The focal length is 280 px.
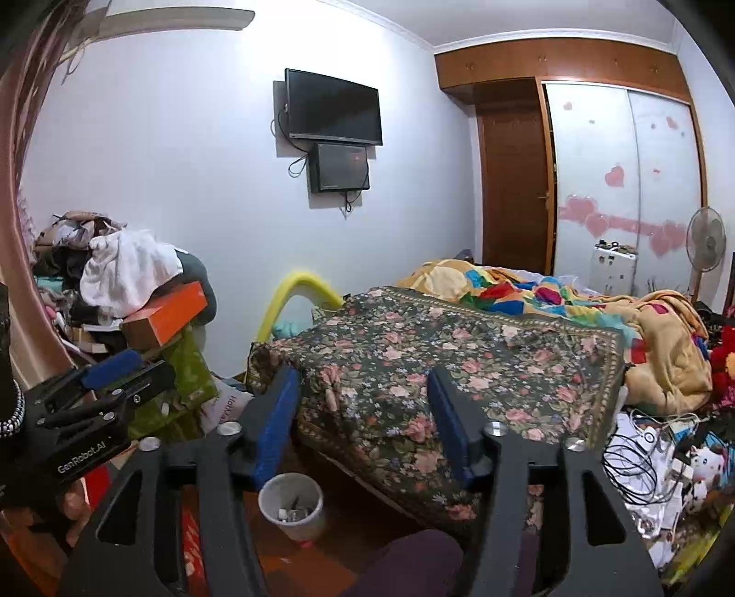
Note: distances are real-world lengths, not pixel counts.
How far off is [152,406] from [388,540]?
855 millimetres

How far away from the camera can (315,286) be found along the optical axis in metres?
1.628

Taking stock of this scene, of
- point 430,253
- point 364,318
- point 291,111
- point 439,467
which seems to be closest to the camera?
point 439,467

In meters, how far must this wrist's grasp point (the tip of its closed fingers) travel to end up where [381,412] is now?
0.524

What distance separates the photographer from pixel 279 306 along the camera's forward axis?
1477mm

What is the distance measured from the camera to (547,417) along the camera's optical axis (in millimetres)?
475

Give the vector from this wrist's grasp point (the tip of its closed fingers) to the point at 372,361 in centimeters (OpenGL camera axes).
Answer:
(3.7, -12.2, -64.2)

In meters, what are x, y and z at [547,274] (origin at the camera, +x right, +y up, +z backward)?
(1.641, 0.256, -2.064)

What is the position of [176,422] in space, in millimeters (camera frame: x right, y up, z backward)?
(-688, -448, -842)

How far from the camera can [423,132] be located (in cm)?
207.8

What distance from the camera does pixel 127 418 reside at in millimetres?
109

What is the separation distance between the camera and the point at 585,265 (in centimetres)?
174.9

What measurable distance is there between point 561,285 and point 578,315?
1.576 ft

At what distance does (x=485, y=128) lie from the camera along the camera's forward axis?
2527 mm

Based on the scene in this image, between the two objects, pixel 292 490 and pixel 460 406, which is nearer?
pixel 460 406

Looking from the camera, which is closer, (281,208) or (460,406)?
(460,406)

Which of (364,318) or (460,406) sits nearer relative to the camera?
(460,406)

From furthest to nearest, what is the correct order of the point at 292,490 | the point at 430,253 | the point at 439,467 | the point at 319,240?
the point at 430,253, the point at 319,240, the point at 292,490, the point at 439,467

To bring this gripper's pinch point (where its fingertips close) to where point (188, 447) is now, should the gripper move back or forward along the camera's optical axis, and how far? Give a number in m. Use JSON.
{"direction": "back", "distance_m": 0.059}

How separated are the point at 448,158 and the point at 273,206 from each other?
6.281 feet

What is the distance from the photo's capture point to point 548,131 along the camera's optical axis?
160.1cm

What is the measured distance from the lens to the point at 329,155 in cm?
143.3

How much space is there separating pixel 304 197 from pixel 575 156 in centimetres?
212.2

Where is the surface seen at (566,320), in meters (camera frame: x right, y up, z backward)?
(0.642, -0.053, -0.703)

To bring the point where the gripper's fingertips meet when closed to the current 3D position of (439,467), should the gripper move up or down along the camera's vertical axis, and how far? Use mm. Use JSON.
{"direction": "down", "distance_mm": 292}

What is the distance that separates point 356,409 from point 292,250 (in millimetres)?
1101

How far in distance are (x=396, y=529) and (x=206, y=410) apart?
0.893 meters
